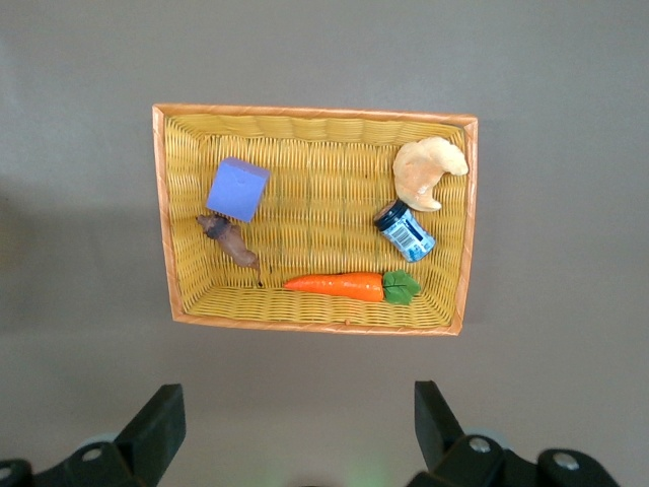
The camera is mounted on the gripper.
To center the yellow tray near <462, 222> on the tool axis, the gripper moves 18.9 centimeters right and 4.9 centimeters up.
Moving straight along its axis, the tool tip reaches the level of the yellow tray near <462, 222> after 34.6 centimeters.
